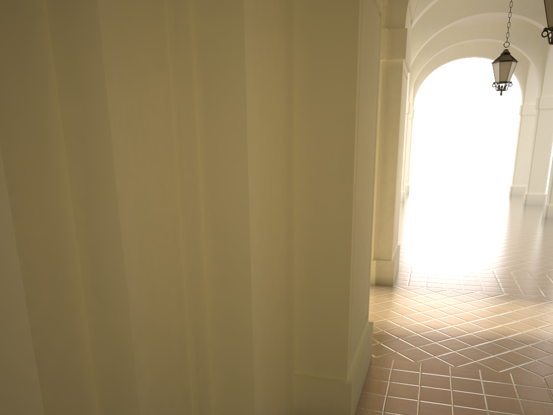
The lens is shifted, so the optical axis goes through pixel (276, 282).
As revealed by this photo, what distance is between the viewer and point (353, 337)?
13.7 feet

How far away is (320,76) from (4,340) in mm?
2648

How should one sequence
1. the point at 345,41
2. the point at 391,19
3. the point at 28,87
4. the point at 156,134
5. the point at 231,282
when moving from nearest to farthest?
the point at 28,87 < the point at 156,134 < the point at 231,282 < the point at 345,41 < the point at 391,19

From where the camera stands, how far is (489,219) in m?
15.2

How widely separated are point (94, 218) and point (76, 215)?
0.33ft

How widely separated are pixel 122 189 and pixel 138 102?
0.43m

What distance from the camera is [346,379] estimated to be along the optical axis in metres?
3.97

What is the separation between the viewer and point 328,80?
11.1ft

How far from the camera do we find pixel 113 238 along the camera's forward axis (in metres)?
2.20

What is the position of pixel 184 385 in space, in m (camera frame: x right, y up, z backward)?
(-0.56, -0.62, -2.89)

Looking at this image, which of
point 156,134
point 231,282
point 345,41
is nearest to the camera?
point 156,134

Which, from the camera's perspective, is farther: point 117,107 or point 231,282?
point 231,282

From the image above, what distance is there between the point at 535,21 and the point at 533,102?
7944 mm

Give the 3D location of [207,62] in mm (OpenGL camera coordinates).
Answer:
(-381, 1216, -2616)

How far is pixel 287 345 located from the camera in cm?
378

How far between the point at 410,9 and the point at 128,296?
740 centimetres

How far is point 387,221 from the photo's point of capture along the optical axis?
7930 millimetres

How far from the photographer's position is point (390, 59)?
23.8 feet

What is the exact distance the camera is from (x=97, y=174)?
7.01 ft

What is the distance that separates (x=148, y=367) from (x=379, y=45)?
12.0 feet

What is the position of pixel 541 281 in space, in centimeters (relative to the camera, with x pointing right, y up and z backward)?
(463, 2, -825)

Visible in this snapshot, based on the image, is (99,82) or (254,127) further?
(254,127)

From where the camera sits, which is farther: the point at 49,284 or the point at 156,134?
the point at 156,134
